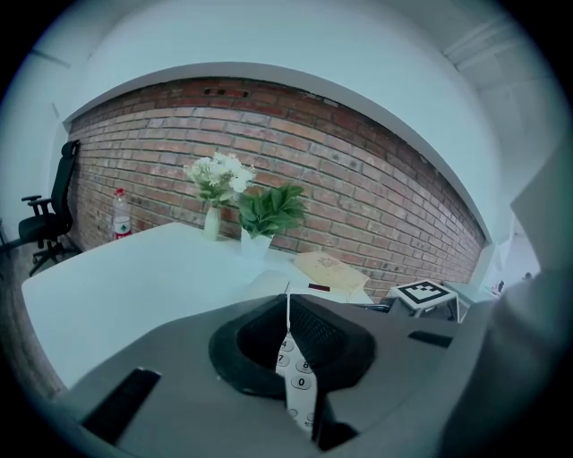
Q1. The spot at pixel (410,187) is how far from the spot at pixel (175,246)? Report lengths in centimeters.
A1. Looks like 106.8 cm.

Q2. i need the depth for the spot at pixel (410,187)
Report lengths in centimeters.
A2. I'd say 56.0 cm.

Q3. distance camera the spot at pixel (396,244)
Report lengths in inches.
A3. That's 24.6 in.

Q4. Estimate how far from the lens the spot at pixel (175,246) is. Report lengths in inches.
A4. Its depth is about 13.9 in.

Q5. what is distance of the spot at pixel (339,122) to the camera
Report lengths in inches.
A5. About 18.8 in.

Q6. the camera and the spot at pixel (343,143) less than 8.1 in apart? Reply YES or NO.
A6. NO

